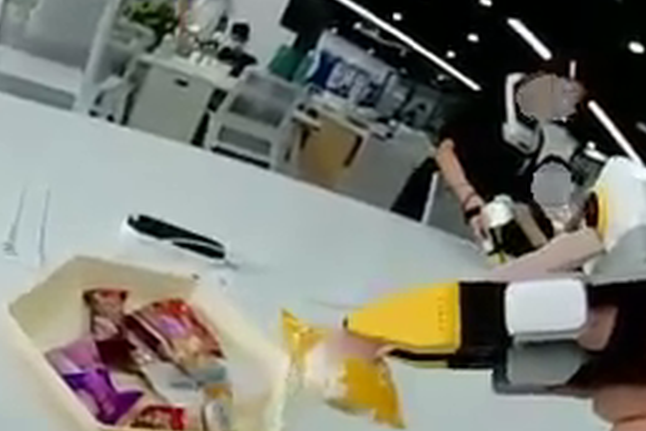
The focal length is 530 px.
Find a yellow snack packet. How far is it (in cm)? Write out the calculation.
Pixel: (339, 364)
Edge pixels: (332, 404), (354, 338)
Apparent size = √((354 − 332)² + (404 − 338)²) = 70 px
True size ≈ 2.9 cm
Depth = focal length × true size ÷ apparent size = 530 × 2.9 ÷ 70 = 22.0 cm
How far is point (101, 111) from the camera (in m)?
1.882
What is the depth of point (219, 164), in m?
1.062
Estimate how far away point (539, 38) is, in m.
4.571
